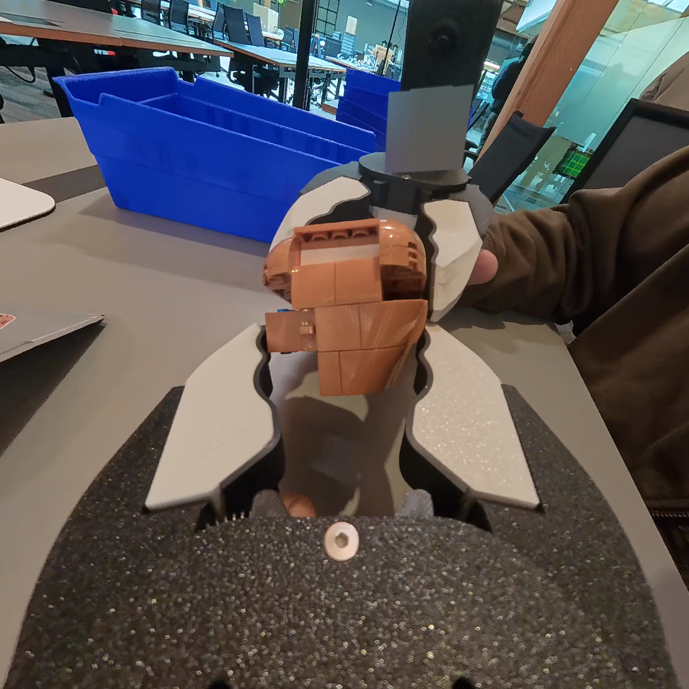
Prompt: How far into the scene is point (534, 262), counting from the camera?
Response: 0.308 meters

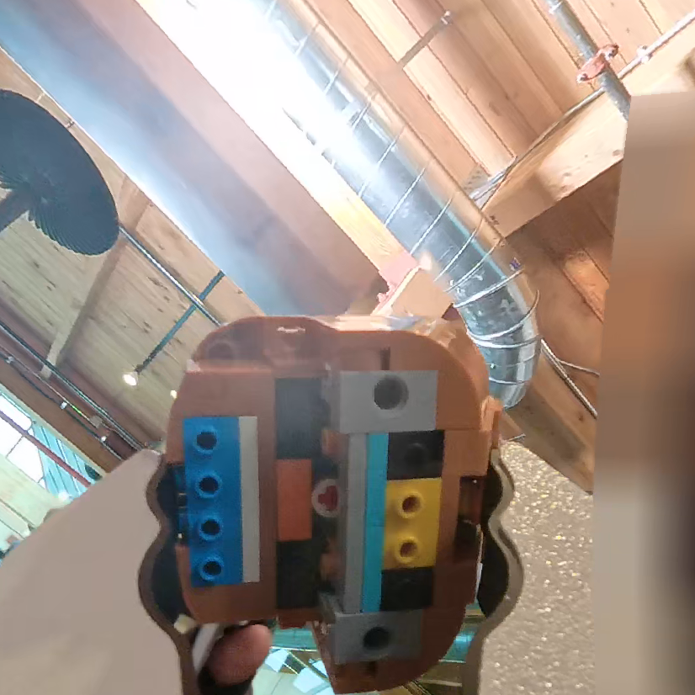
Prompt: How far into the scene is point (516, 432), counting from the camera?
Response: 3.285 meters

